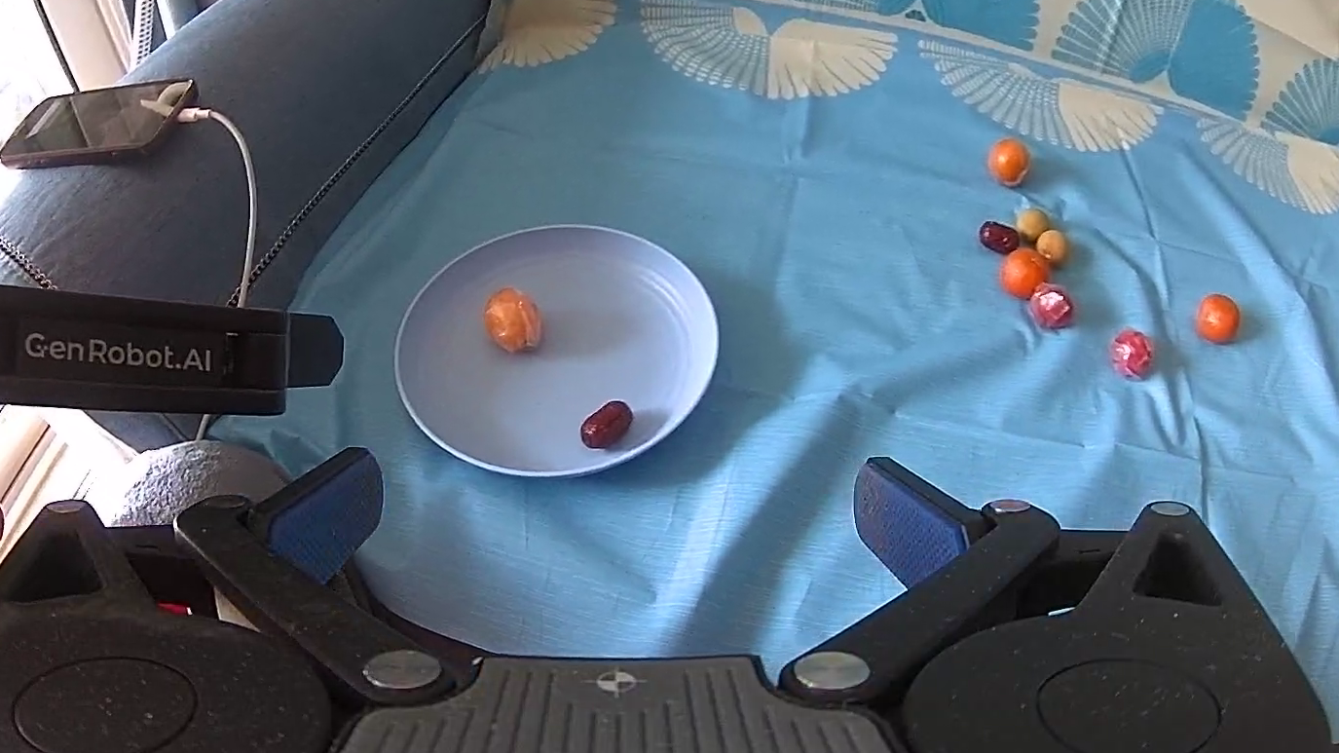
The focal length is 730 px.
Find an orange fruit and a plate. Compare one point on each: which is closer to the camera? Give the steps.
Orange fruit: at (1217, 322), depth ≈ 40.3 cm
Plate: at (627, 318), depth ≈ 47.2 cm
Depths: 40.3 < 47.2
Answer: orange fruit
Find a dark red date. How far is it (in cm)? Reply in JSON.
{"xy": [606, 428], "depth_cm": 39.8}
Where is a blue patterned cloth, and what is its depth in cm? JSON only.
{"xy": [800, 142], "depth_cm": 59.8}
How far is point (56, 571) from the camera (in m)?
0.067
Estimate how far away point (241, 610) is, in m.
0.069
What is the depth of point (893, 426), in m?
0.404
